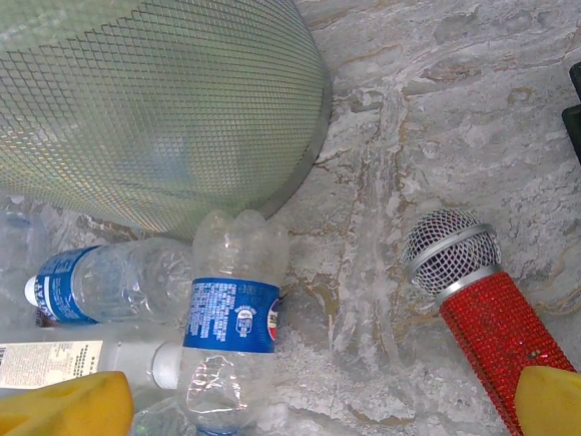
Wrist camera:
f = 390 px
Best lateral move for the gripper to clear the blue-capped bottle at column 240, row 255: right.
In this photo, the way the blue label at column 233, row 311 must go, left or right, to reach the white label at column 29, row 365 is left.
Sliding the white label at column 29, row 365 over to the blue-capped bottle would move it in the image in this vertical direction: up.
